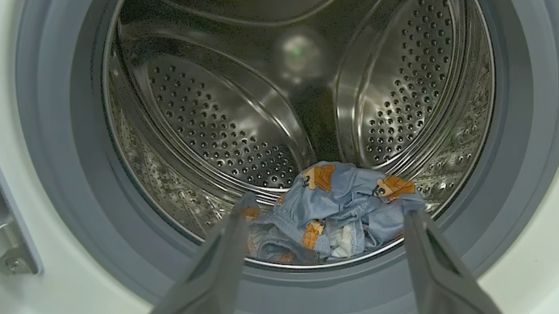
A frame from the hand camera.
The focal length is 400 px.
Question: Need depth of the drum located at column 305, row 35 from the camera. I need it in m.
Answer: Approx. 0.510 m.

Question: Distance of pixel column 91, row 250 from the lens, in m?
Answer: Approx. 0.276 m.

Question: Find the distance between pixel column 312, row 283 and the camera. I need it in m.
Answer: Approx. 0.332 m.

